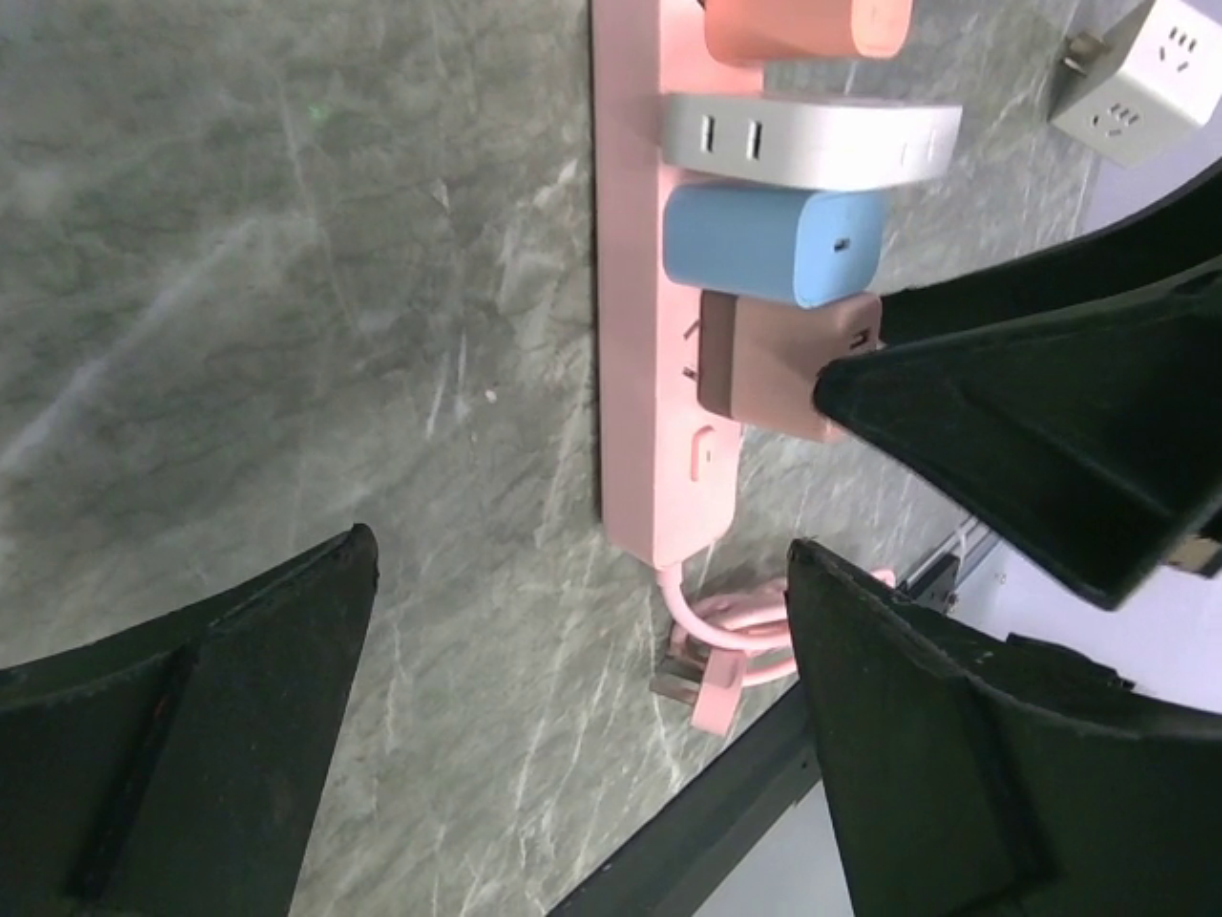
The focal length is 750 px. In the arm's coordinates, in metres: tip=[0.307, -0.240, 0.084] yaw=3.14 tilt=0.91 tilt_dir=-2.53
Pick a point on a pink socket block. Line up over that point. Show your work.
Pink socket block: pixel (669, 449)
Spot straight below the gripper: (384, 452)
Offset right in the image ≈ 0.079 m
Offset up in the image ≈ -0.013 m
Image right, in the arm's axes = (cos(yaw), sin(yaw)) = (cos(3.14), sin(3.14)) = (-1.000, 0.002)
Image up, in the arm's axes = (-sin(yaw), cos(yaw)) = (-0.002, -1.000)
Move = offset right * image right + offset up * image up = 0.079 * (-1.000, 0.002) + (-0.013) * (-0.002, -1.000) = (-0.079, 0.013) m
Goal = tip + move = (0.307, -0.240) + (-0.079, 0.013) = (0.228, -0.227) m
Length of the move = sqrt((-0.079)^2 + 0.013^2) = 0.080 m
Lined up before moving (within 0.02 m)? 0.080 >= 0.02, so no
